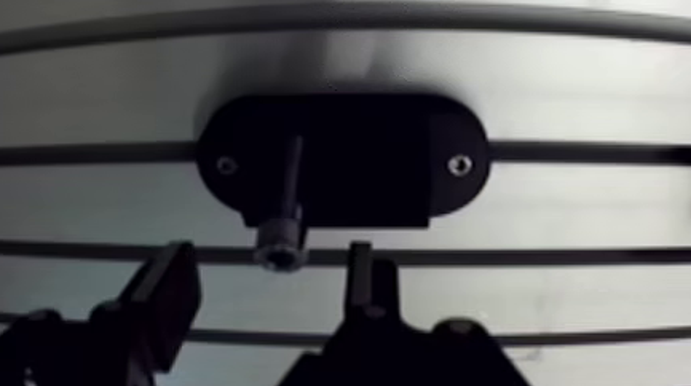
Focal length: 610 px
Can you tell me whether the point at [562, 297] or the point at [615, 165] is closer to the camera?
point at [615, 165]
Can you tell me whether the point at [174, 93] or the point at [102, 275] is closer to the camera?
point at [174, 93]
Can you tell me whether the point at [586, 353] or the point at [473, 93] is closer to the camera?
point at [473, 93]
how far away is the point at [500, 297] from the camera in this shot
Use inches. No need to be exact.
10
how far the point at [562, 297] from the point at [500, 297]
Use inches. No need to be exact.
1
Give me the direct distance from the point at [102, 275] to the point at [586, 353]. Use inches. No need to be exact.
9
